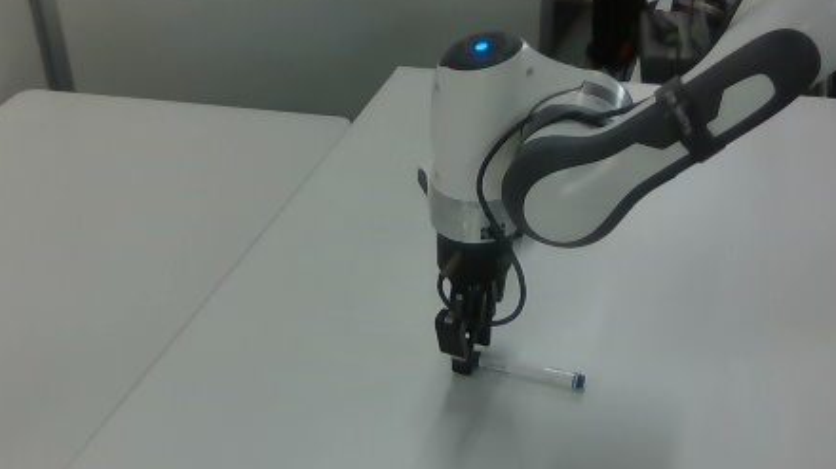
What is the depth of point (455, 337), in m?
1.135
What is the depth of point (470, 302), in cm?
113.4
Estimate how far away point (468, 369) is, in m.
1.204
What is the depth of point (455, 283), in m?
1.127
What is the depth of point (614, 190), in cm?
91.6
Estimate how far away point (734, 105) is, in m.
0.865
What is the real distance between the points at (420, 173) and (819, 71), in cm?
39.1
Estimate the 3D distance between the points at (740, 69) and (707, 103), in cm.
3.2
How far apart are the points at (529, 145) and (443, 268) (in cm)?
20.4
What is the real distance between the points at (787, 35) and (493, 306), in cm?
43.2
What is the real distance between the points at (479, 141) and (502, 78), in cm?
5.8
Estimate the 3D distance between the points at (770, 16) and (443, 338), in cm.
43.0
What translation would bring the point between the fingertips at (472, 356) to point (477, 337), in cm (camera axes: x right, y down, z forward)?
0.8, -2.1, 1.1
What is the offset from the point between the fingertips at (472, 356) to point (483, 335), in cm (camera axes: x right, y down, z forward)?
1.3, -2.2, 0.6
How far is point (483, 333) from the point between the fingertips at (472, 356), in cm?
2.8
